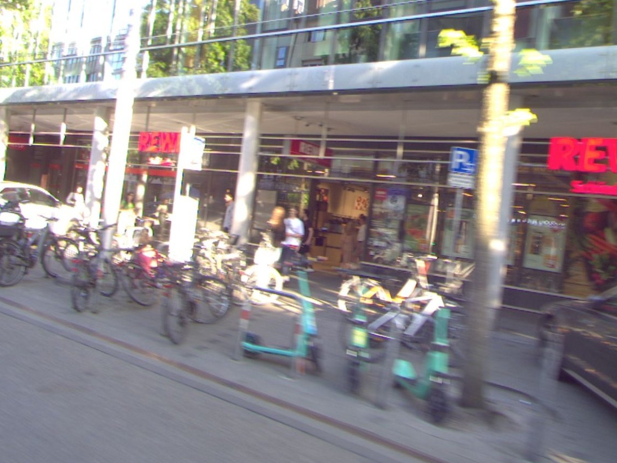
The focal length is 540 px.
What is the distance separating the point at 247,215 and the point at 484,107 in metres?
8.67

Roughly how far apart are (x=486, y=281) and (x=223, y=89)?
954 cm

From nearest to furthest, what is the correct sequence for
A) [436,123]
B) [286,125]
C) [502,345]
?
1. [502,345]
2. [436,123]
3. [286,125]

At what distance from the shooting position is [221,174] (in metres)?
18.3

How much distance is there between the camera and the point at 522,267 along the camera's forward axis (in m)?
11.8

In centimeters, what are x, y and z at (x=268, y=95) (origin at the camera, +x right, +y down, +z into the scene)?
(-86, -295, 1231)

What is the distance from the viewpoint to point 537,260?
1159cm

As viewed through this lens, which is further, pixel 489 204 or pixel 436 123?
pixel 436 123

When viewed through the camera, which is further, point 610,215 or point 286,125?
point 286,125

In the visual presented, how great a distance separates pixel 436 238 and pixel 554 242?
2.88 metres

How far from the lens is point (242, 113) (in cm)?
1421

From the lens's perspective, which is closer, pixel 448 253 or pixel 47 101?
pixel 448 253

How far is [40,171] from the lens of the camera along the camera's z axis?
27.6 m

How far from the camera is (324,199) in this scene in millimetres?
25963

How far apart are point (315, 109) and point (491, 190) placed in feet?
26.6

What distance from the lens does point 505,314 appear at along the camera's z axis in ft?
36.7

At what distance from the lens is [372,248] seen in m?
14.4

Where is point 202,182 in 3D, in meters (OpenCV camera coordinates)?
(-3.51, -1.60, 18.86)

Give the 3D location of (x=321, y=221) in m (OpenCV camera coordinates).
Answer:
(0.56, -0.40, 21.64)

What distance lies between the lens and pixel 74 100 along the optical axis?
17.3 meters

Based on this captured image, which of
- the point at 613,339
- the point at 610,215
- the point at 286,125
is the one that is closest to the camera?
the point at 613,339

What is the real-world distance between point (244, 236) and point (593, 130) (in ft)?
26.6

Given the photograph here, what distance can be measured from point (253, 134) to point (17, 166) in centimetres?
1976
